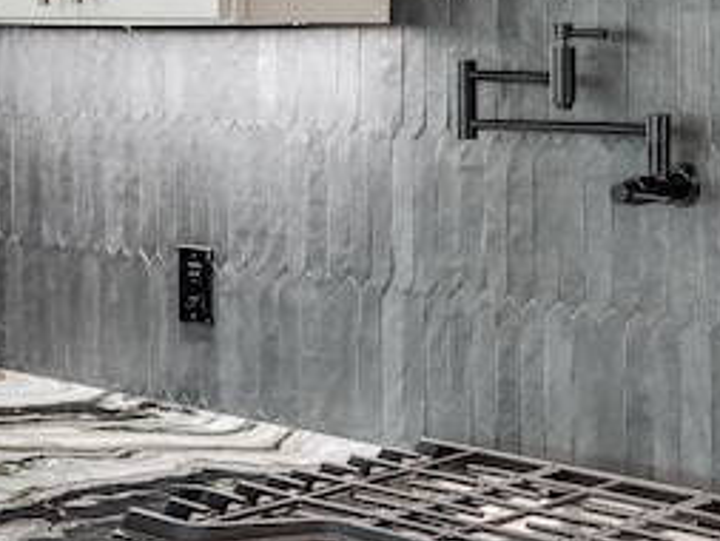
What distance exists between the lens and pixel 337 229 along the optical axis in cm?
291

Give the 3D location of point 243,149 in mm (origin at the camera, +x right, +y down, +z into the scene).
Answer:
(-181, -190, 3066)

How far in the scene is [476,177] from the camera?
2.69 meters

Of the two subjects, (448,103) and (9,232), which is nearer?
(448,103)

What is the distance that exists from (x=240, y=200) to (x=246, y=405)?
1.07ft

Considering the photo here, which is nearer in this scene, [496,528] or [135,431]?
[496,528]

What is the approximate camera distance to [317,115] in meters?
2.93

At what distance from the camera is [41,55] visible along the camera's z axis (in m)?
3.46

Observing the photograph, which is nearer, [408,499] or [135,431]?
[408,499]

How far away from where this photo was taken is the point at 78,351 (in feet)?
11.3

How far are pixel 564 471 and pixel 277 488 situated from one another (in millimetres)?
377

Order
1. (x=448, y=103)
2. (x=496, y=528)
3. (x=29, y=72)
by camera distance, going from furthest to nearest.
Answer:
(x=29, y=72) > (x=448, y=103) > (x=496, y=528)

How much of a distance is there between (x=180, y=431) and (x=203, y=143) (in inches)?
18.3

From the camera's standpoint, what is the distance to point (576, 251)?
8.40 ft

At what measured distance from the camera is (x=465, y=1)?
268 centimetres

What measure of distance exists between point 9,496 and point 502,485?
668 mm

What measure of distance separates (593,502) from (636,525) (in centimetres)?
14

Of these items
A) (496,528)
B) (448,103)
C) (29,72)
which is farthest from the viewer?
(29,72)

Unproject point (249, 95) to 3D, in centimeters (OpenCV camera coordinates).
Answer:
(-17, -27, 304)

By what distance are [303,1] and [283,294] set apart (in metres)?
0.54

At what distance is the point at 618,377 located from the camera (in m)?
2.51

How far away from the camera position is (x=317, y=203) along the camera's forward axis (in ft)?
9.66

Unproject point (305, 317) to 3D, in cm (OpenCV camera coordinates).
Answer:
(-8, 7, 298)
